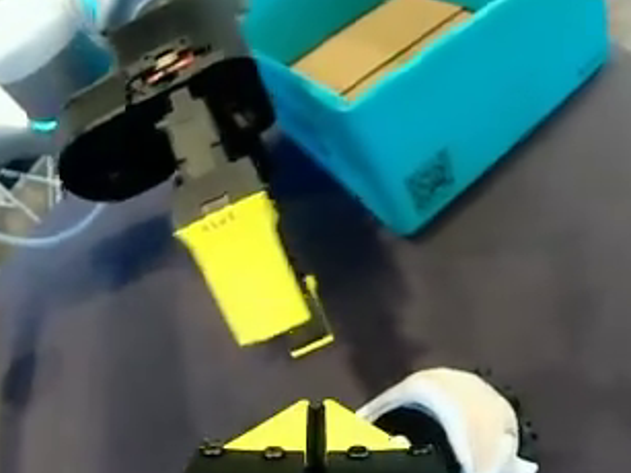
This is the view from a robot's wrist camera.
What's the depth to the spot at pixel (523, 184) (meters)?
0.329
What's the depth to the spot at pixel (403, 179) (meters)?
0.304
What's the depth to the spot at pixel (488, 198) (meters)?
0.337
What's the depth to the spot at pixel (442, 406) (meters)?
0.158
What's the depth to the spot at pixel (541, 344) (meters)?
0.255
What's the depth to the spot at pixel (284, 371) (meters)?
0.334
